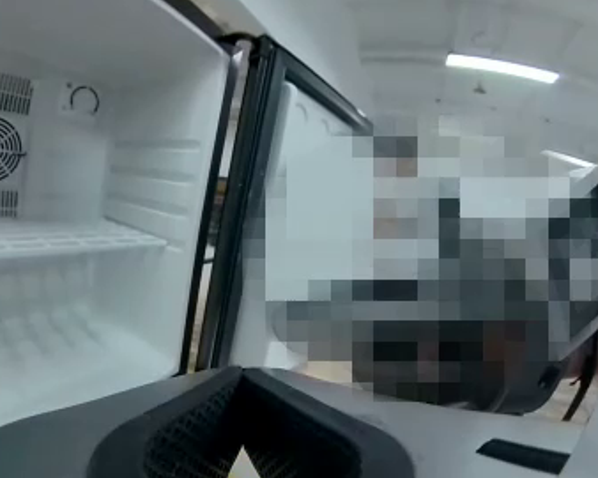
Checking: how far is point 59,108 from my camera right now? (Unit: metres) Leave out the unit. 0.246
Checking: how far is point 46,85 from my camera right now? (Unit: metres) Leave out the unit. 0.220
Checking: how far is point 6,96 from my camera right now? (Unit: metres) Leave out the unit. 0.176
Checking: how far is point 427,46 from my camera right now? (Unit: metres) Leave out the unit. 3.194
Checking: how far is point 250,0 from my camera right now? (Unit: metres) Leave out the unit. 1.324
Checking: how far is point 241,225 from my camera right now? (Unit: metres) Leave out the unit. 0.286
